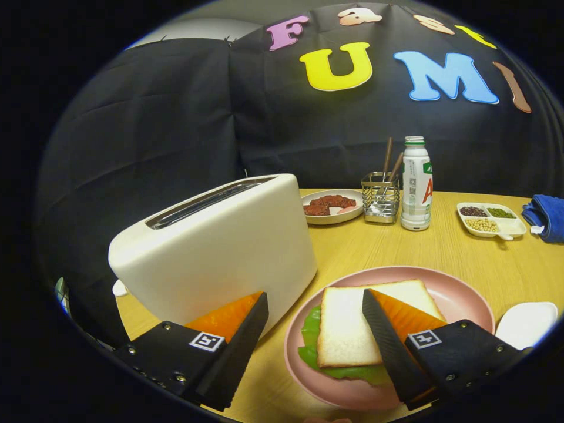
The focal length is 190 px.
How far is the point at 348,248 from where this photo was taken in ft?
1.11

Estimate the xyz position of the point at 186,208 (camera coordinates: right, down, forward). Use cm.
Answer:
(-11.5, -0.5, 21.0)

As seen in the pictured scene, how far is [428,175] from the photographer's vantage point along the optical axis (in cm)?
26.9

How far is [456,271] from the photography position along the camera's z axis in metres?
0.18

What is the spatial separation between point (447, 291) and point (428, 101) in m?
0.68

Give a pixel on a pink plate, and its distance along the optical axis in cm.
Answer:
(465, 300), 11.5 cm

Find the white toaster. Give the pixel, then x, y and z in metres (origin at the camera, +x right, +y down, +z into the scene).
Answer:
(218, 247), at (-0.052, 0.032, 0.147)

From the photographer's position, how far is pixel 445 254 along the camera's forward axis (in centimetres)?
22.5

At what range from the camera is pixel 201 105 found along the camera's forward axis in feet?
2.48

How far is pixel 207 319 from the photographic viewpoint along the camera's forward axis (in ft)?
0.31

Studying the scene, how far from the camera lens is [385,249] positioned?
0.30 meters

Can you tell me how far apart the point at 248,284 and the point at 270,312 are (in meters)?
0.06

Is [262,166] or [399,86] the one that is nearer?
[399,86]

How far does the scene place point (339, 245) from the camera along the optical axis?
355 mm

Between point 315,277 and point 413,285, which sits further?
point 315,277

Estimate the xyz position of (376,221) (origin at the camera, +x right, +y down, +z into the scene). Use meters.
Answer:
(0.209, 0.025, 0.389)

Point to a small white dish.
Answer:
(527,322)

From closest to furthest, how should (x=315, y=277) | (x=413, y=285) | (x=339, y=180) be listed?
(x=413, y=285) < (x=315, y=277) < (x=339, y=180)

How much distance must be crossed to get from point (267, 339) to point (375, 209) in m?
0.36

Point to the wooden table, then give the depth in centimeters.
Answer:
(406, 249), 27.9 centimeters

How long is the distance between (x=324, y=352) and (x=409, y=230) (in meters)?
0.34

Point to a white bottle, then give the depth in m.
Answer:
(417, 184), 0.285 m

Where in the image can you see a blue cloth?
[553,218]
